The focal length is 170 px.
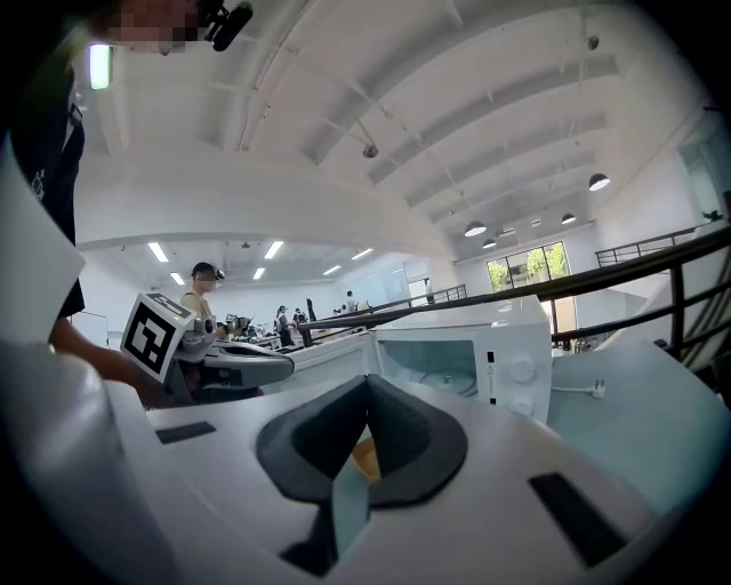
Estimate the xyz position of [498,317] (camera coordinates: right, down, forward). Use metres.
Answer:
(0.262, 0.056, 0.297)

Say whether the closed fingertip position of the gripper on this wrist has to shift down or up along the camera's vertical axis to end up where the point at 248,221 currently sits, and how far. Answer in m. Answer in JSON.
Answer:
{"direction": "up", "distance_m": 0.904}

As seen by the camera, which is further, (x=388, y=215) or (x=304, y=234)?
(x=388, y=215)

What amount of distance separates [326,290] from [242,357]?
555.0cm

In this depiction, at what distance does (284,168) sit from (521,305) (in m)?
3.182

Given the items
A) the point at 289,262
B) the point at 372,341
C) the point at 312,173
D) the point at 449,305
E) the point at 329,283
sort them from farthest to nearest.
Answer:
the point at 329,283 → the point at 289,262 → the point at 312,173 → the point at 449,305 → the point at 372,341

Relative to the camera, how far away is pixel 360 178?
325.5 centimetres

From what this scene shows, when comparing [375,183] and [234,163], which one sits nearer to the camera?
[234,163]

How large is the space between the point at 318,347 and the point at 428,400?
38.5 cm

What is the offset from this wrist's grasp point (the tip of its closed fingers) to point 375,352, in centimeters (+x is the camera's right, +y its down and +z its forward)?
(2.8, 14.0, 40.1)

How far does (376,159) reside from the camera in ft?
9.454

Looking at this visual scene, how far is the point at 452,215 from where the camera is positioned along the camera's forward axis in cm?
470.6

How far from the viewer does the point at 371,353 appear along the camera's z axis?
1.637ft

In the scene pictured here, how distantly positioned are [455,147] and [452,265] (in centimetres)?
384.4

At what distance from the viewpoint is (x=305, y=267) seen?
5.259 metres

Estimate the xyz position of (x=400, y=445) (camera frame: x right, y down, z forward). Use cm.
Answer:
(1.6, 7.9, 6.9)

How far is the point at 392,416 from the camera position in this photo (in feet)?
0.256

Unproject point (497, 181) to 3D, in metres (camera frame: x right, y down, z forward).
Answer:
(3.347, -2.812, 3.408)

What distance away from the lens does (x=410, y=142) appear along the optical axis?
100.29 inches

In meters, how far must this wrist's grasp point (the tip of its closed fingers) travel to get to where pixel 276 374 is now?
0.127

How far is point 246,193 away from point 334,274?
12.778 feet

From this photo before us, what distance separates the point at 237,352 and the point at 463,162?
4.700 meters

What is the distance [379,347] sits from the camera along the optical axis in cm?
51.1

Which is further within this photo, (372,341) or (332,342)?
(372,341)

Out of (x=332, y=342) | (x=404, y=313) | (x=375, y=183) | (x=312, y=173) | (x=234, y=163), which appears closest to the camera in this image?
(x=332, y=342)

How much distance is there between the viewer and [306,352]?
39.2cm

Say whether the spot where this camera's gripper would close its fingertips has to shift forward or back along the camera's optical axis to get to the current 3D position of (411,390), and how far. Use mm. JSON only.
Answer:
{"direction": "back", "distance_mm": 24}
